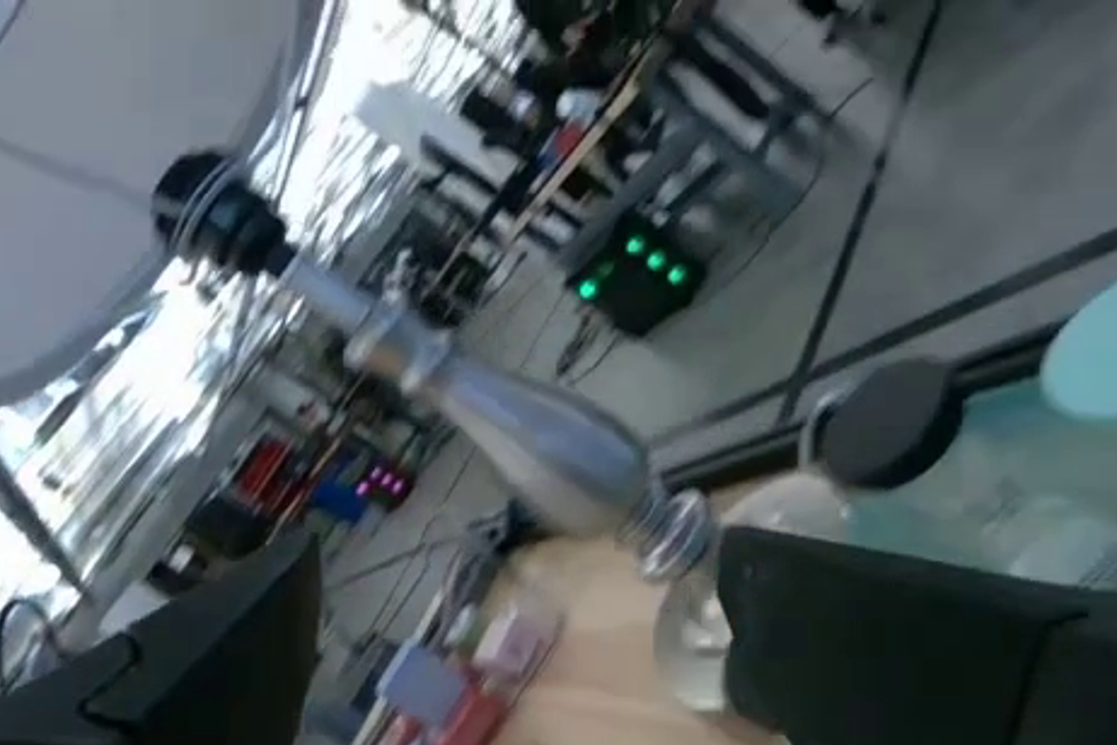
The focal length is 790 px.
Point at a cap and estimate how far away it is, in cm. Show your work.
Location: (888, 422)
Opposite edges: (810, 466), (963, 389)
Span in the image = √((963 − 810)² + (466 − 389)²) = 171 px
Actual span ≈ 5.0 cm
Distance = focal length × actual span ÷ span in the image = 790 × 5.0 ÷ 171 = 23.1 cm
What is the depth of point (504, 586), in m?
0.79
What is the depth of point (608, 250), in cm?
361.5
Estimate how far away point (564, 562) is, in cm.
68.2
